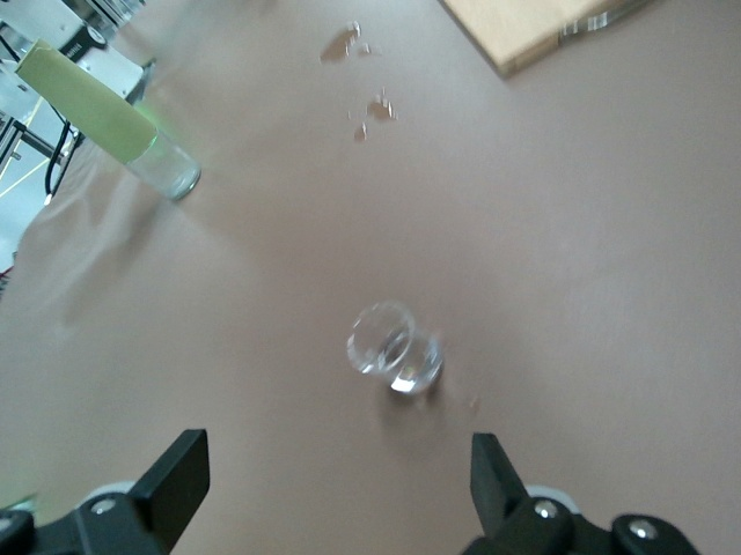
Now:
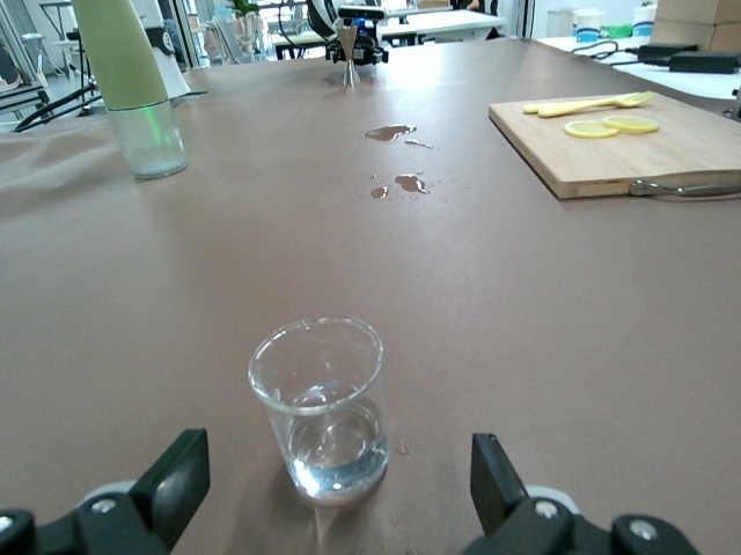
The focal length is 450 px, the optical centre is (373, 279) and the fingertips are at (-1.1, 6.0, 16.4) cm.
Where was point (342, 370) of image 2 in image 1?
[395, 322]
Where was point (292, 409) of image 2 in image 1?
[386, 368]
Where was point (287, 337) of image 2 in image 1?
[361, 324]
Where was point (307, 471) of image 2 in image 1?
[403, 381]
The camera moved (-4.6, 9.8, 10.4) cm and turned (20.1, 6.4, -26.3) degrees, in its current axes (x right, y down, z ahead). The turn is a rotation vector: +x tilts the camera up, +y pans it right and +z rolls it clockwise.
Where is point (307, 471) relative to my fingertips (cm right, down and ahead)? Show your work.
Match in image 1: (403, 381)
Lens distortion: small
With the camera's turn undone = (403, 381) rotated by (-20.1, -6.4, 26.3) degrees = (258, 556)
Disparity in y = 556 - 471 = 85 px
Pixels from centre = 556 - 279 = 277 px
Depth = (focal length * move down - pixels from centre * move ahead) / disparity = (450 * 9.8 - 277 * 10.4) / 85 = (4410 - 2880.8) / 85 = 1529.2 / 85 = 18.0 cm
Right of the camera = (x - centre x) * depth / focal length = (307 - 373) * 18.0 / 450 = -2.6 cm
Down from the camera = (y - centre y) * depth / focal length = (471 - 279) * 18.0 / 450 = 7.7 cm
From the fingertips = (right, down, depth) - fingertips = (-2.6, 7.7, 18.0) - (-1.1, 6.0, 16.4) = (-1.5, 1.7, 1.6) cm
Between the fingers? no
